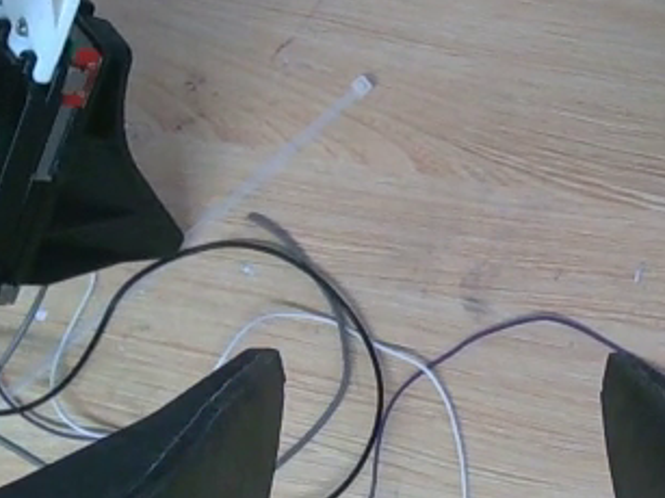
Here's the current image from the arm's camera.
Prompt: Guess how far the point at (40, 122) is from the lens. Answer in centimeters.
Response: 27.7 centimeters

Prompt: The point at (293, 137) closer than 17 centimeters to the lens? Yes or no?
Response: no

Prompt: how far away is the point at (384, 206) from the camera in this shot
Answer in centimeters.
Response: 38.4 centimeters

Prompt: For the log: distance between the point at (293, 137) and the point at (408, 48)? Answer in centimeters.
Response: 6.7 centimeters

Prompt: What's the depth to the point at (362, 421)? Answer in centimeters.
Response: 36.7 centimeters

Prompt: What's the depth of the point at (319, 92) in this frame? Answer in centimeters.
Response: 39.8 centimeters

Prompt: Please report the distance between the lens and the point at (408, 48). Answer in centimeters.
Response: 39.6 centimeters

